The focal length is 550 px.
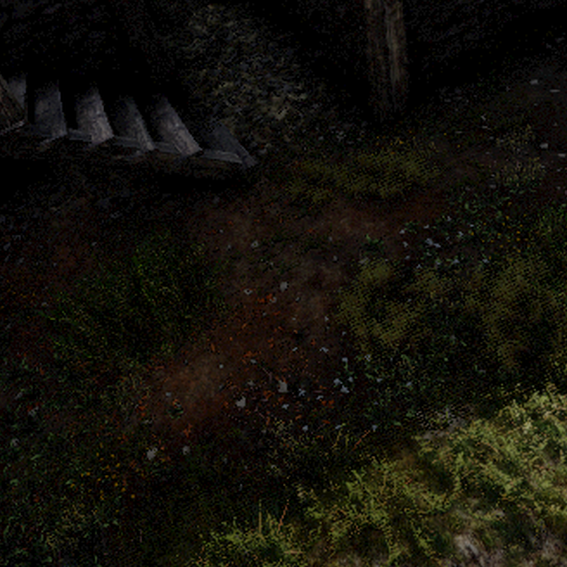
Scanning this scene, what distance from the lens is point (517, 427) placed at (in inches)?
170

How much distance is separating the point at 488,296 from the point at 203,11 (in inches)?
316

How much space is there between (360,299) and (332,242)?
1.14 metres

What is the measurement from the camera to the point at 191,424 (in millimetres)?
5129

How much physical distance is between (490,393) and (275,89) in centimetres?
550

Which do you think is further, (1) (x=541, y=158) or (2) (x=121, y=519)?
(1) (x=541, y=158)

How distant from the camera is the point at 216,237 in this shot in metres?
6.75

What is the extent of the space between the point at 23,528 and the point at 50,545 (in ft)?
1.38

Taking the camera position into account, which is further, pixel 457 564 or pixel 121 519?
pixel 121 519

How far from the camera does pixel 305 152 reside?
7278 mm

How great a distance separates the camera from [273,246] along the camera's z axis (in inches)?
253

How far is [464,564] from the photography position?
3.87 meters

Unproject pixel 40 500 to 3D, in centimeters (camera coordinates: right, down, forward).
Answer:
(-215, 185, 496)

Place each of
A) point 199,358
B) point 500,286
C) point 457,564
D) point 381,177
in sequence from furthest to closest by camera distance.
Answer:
1. point 381,177
2. point 199,358
3. point 500,286
4. point 457,564

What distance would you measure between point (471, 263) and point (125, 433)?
142 inches

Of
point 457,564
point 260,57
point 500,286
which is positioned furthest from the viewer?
point 260,57

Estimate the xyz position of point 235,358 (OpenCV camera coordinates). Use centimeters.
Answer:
(-49, 68, 550)

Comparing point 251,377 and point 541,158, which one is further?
point 541,158

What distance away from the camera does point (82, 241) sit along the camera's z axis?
722 cm

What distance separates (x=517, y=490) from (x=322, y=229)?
326cm

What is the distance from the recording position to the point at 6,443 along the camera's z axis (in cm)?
545

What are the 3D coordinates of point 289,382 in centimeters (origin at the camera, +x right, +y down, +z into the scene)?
(2, 84, 518)

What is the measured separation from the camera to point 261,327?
5.68m
